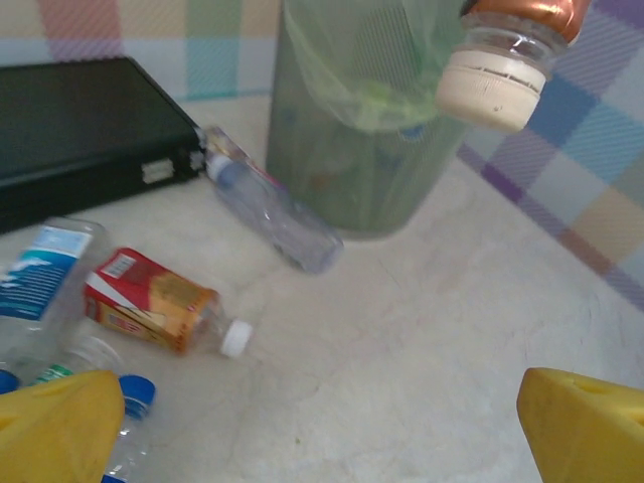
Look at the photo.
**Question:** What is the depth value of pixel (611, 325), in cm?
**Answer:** Close to 48.5 cm.

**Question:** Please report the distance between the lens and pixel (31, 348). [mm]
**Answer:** Around 272 mm.

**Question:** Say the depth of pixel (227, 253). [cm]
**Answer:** Close to 42.2 cm.

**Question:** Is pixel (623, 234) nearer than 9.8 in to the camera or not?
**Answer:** No

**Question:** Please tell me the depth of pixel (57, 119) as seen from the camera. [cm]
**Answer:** Close to 40.4 cm.

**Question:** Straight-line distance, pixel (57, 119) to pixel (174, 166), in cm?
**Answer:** I'd say 12.2 cm.

